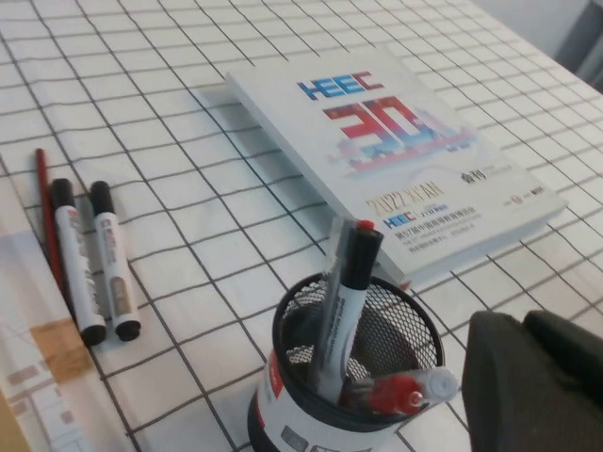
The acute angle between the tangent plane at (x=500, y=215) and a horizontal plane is 1°.
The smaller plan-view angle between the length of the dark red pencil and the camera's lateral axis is 68°.
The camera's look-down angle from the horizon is 43°.
